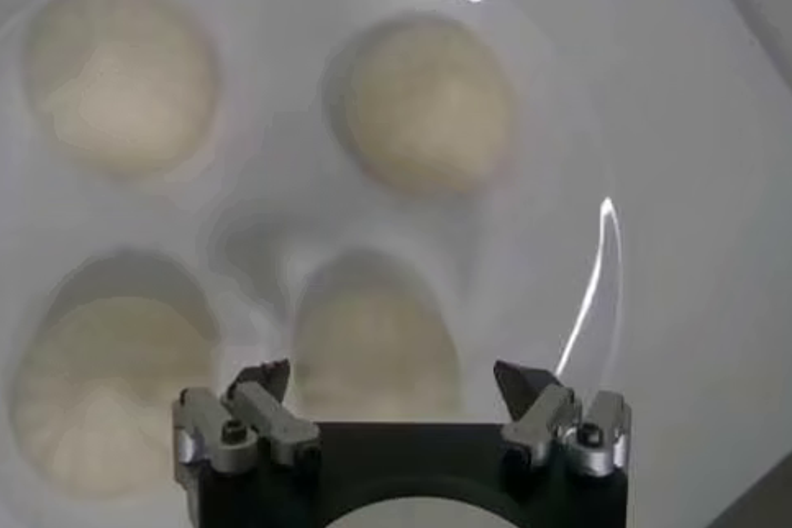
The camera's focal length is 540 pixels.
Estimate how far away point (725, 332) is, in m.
0.30
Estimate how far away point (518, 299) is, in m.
0.28
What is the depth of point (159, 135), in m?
0.25
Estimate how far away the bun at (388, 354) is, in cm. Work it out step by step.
Actual size: about 7.9 cm
Edge pixels: (295, 354), (455, 354)
Apparent size = 455 - 295 = 160 px
Depth = focal length * actual size / apparent size = 540 * 7.9 / 160 = 26.7 cm
